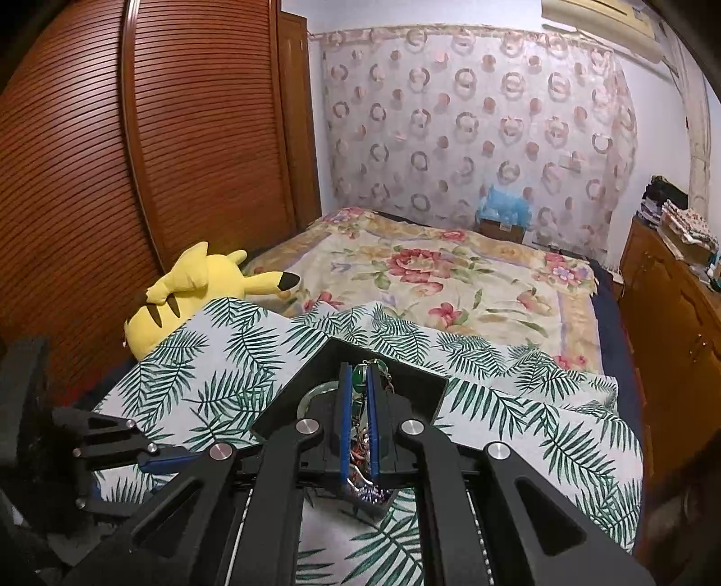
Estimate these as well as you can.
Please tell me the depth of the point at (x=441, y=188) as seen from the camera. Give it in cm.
181.1 centimeters.
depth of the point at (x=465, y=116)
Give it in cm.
143.4 centimeters.
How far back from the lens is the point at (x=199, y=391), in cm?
29.7 centimeters.
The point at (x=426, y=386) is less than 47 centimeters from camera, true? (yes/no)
Yes.
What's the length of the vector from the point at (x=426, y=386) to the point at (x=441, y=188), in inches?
74.3 inches.
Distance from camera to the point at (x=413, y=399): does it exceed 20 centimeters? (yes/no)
Yes.
